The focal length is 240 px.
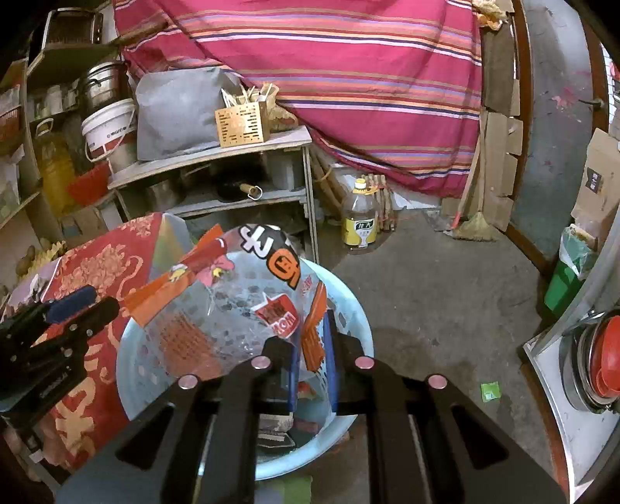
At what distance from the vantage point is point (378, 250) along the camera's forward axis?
1097 millimetres

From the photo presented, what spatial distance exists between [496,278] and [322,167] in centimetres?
97.3

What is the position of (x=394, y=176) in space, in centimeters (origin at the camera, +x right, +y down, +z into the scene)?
(42.7, -40.2, 112.7)

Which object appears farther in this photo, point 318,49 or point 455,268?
point 455,268

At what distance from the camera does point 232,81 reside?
0.65 m

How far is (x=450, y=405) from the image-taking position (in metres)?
0.05

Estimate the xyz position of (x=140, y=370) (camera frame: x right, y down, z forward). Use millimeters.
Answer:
(-177, 120, 179)

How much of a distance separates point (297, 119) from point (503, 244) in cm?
129.3

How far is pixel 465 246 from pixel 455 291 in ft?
1.18

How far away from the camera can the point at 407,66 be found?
0.76m

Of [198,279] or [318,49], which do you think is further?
[318,49]

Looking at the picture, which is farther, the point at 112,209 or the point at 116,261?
the point at 112,209

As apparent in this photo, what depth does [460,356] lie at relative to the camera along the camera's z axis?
0.63m

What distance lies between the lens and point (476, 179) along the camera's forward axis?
1075mm

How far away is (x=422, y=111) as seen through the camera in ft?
2.94

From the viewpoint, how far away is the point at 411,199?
1.30m

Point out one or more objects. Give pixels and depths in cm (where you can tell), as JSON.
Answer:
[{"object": "green bin", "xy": [562, 286]}, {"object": "small green scrap", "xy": [490, 390], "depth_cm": 50.7}, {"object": "clear printed plastic bag", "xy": [231, 310]}, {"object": "broom", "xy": [474, 224], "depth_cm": 109.4}, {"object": "basket", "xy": [358, 310], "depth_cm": 21.0}]

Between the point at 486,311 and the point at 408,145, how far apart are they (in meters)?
0.84
